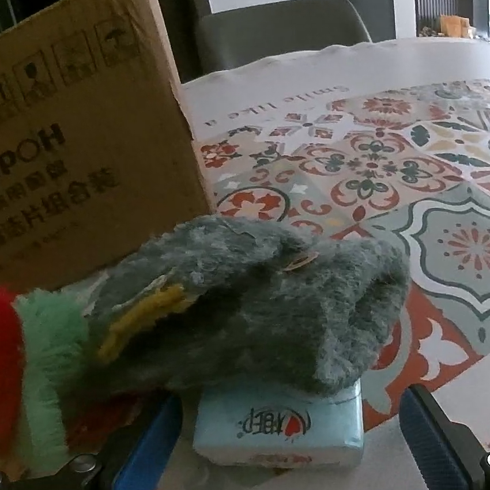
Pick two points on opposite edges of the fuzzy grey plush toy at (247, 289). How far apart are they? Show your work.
Actual size ≈ 4.6 cm
Edge pixels: (247, 219), (248, 375)
Size in the image = √((248 − 247)² + (375 − 219)²) = 156 px
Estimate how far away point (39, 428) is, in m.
0.095
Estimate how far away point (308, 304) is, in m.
0.088
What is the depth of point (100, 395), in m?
0.123
